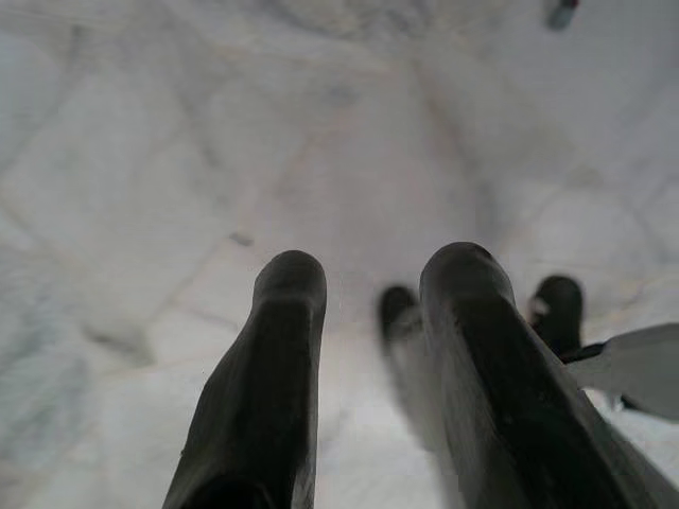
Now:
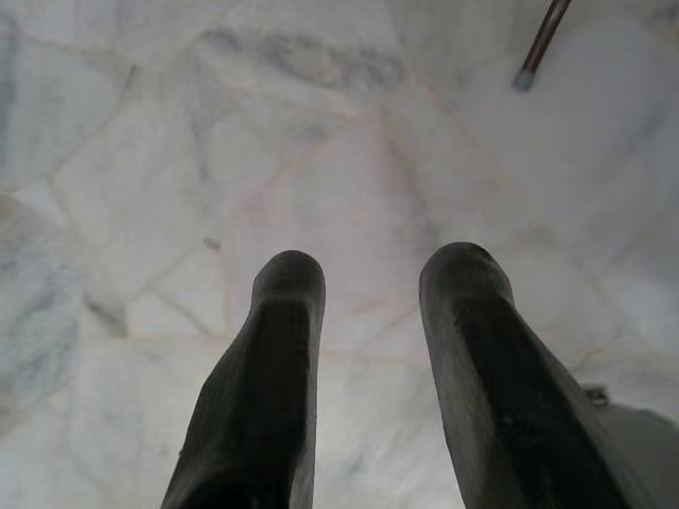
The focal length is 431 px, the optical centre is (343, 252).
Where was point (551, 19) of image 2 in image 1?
out of view
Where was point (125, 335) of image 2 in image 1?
[152, 362]
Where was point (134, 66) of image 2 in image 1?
[77, 26]
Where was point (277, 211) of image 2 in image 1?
[313, 191]
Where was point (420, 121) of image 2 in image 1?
[457, 71]
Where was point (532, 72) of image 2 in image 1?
[571, 8]
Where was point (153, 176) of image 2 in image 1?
[141, 169]
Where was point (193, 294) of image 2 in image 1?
[230, 300]
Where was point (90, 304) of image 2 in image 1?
[95, 336]
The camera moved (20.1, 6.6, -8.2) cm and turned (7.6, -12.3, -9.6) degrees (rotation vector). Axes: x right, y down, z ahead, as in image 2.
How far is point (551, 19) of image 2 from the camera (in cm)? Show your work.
Same point in image 1: out of view, so can't triangulate
Depth: about 55.3 cm
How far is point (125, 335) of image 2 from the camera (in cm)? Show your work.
Same point in image 1: (152, 362)
Lens distortion: small
Without the rotation = (152, 362) rotated by (-7.6, 12.3, 9.6) degrees = (230, 389)
Disparity in x = 230 - 125 = 105 px
Pixels from centre = 230 - 343 = -113 px
Depth = (focal length * move right - pixels from centre * move ahead) / disparity = (431 * 20.1 - (-113) * (-8.2)) / 105 = (8663.1 - 926.6) / 105 = 7736.5 / 105 = 73.7 cm
